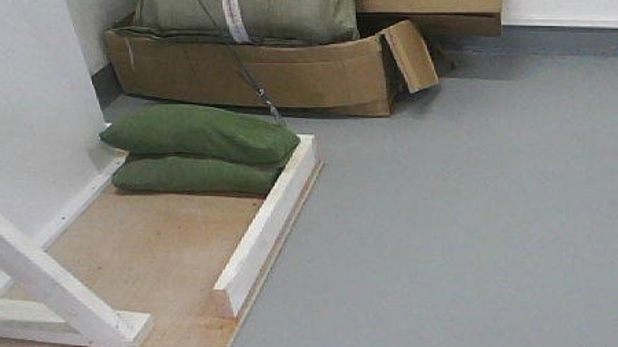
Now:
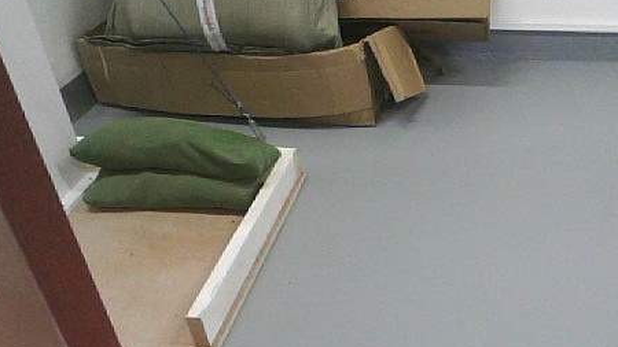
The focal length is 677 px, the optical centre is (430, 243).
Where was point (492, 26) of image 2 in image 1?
[503, 22]
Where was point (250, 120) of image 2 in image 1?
[272, 107]
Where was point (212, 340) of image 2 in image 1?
[236, 312]
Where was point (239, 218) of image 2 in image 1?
[260, 201]
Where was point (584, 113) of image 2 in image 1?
[592, 105]
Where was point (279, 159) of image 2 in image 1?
[298, 145]
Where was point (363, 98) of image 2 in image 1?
[378, 89]
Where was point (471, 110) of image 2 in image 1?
[483, 102]
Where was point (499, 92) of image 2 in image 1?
[510, 85]
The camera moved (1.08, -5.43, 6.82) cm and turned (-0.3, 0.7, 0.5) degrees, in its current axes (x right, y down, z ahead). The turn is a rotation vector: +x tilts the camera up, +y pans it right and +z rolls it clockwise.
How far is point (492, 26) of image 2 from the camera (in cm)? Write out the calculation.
Match in image 1: (503, 22)
Lens distortion: small
Corrected for the turn = (503, 22) rotated by (0.3, -0.7, -0.5) degrees = (493, 18)
Disparity in y = 18 − 26 = -8 px, too small to triangulate
Depth by eye ≈ 247.7 cm
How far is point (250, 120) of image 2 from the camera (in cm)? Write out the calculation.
Match in image 1: (272, 107)
Lens distortion: small
Corrected for the turn = (272, 107) rotated by (0.3, -0.7, -0.5) degrees = (262, 104)
Disparity in y = 104 − 120 = -16 px
Pixels from centre = 104 − 243 = -139 px
Depth = (focal length × move down − pixels from centre × move ahead) ÷ disparity = (677 × (-5.43) − (-139) × 6.82) ÷ (-16) = (-3676.11 − (-947.98)) ÷ (-16) = -2728.13 ÷ (-16) = 170.5 cm
